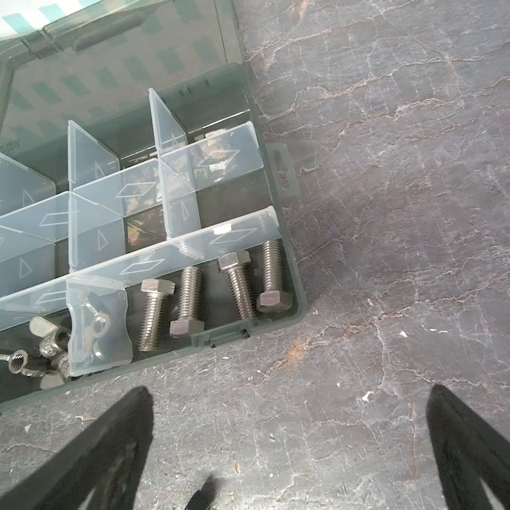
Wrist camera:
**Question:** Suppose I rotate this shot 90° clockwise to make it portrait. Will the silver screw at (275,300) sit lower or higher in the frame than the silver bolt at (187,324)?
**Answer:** lower

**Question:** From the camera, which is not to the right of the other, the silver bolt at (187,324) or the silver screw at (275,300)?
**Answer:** the silver bolt

